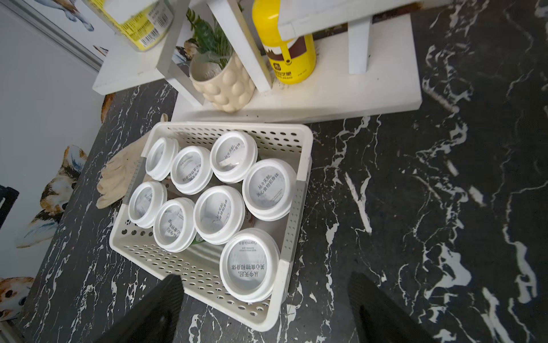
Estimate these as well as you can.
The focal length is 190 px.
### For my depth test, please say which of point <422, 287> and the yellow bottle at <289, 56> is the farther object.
yellow bottle at <289, 56>

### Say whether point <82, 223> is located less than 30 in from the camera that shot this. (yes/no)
Yes

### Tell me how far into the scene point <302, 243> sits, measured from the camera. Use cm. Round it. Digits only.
27

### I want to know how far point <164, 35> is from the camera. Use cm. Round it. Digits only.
26

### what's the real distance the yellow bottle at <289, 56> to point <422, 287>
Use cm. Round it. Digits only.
31

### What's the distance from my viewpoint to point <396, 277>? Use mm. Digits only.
220

